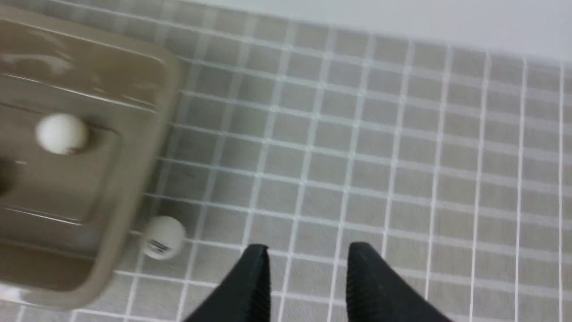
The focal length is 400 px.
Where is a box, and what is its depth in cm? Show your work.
Pixel: (134, 179)
Endpoints: (90, 28), (90, 302)
Apparent size = 302 - 28 = 274 px
Physical size: about 22.9 cm
Distance = focal length * physical size / apparent size = 400 * 22.9 / 274 = 33.4 cm
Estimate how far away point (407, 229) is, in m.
0.43
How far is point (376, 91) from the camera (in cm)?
46.7
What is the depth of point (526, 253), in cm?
43.5
